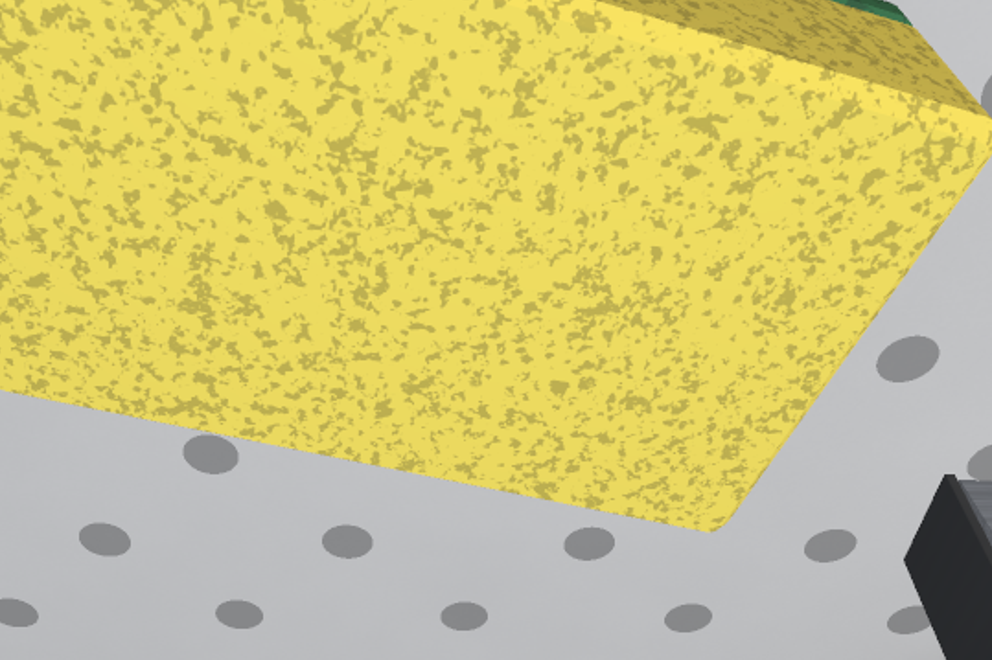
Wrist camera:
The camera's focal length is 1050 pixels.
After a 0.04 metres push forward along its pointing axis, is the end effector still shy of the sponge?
no
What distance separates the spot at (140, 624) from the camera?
around 0.220 metres
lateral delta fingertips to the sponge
right by 0.004 metres
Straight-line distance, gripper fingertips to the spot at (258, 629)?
around 0.125 metres
